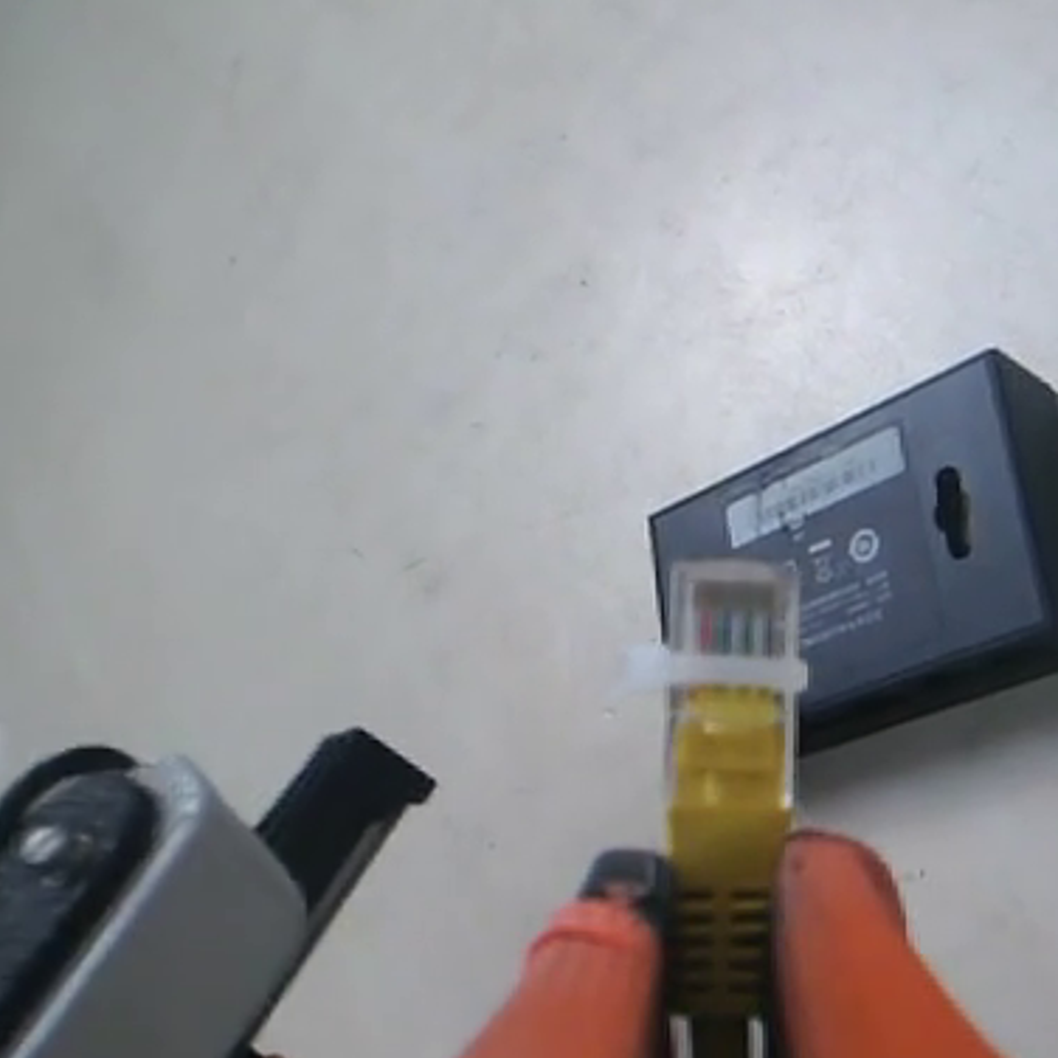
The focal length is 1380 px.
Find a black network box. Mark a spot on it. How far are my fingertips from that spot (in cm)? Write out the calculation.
Where the fingertips would meet: pixel (729, 952), depth ≈ 12.0 cm
Black network box: pixel (899, 541), depth ≈ 23.9 cm
Ahead = object depth - fingertip depth = 23.9 - 12.0 = 11.9 cm
Right of the fingertips ≈ 2.9 cm
Down from the fingertips ≈ -3.9 cm
Distance = sqrt(ahead^2 + right^2 + down^2) = sqrt(11.9^2 + 2.9^2 + (-3.9)^2) = 12.9 cm
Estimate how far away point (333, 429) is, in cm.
41.6
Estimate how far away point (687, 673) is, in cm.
12.8
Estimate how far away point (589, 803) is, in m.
0.310
